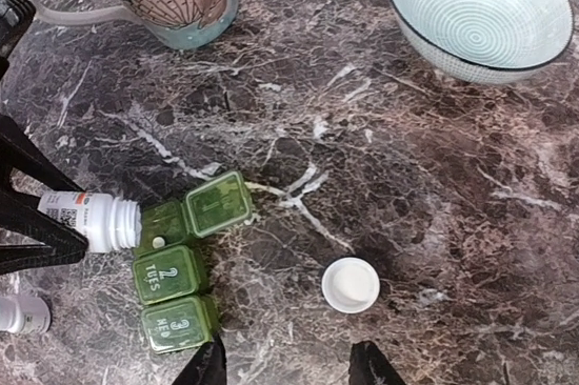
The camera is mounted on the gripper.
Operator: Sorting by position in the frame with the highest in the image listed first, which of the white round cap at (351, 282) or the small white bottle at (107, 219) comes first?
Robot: the small white bottle
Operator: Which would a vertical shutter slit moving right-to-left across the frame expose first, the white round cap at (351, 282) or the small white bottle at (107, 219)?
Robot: the white round cap
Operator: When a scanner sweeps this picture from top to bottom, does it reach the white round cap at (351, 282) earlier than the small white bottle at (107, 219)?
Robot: no
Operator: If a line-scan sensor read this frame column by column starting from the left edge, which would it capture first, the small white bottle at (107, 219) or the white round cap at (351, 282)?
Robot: the small white bottle
